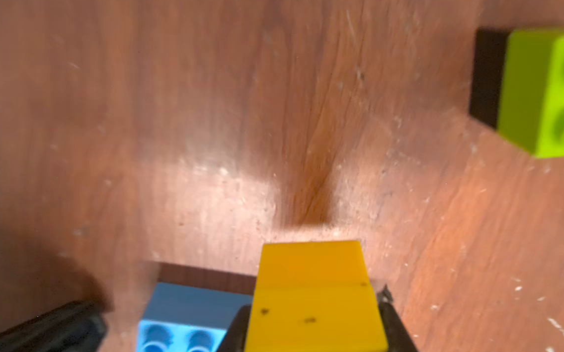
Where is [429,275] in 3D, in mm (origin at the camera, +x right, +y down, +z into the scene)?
(68, 42, 151)

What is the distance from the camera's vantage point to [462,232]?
0.142 metres

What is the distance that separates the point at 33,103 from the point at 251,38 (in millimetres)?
77

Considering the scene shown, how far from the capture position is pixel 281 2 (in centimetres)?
10.8

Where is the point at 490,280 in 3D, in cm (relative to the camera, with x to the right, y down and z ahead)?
(9.9, 4.6, 15.2)

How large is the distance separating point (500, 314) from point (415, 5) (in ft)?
0.475

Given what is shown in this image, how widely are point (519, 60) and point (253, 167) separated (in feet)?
0.315

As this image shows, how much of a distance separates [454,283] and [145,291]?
0.138 meters

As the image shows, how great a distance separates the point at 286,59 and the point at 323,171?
0.141ft

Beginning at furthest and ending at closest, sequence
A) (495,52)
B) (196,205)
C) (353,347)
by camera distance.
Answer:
(196,205) → (495,52) → (353,347)

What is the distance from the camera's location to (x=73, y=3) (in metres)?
0.111

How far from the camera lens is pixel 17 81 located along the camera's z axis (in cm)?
12.2

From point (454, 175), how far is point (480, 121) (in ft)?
0.075

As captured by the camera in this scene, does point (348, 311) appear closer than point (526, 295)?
Yes

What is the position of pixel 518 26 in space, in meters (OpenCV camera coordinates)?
(0.086, -0.051, 0.106)

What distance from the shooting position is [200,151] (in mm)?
130

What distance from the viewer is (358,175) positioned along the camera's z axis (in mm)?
132

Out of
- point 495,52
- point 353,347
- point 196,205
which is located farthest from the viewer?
point 196,205

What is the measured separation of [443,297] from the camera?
0.156m

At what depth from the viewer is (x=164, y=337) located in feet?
0.466

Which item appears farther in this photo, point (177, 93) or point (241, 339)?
point (177, 93)

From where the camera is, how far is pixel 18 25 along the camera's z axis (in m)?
0.114

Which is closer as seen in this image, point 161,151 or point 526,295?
point 161,151
